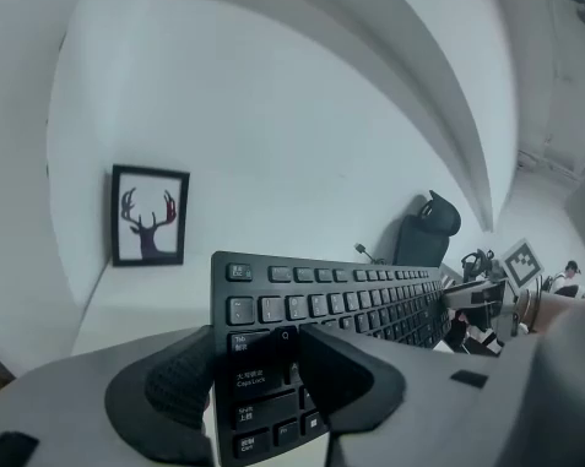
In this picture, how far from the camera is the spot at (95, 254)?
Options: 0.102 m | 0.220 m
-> 0.220 m
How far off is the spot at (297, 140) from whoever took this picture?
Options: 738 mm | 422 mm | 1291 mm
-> 422 mm
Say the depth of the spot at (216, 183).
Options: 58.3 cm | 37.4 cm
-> 37.4 cm
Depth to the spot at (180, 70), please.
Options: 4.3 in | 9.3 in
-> 9.3 in
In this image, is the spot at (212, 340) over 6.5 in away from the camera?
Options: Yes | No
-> No
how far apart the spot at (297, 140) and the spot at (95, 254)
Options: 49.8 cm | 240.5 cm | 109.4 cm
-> 49.8 cm
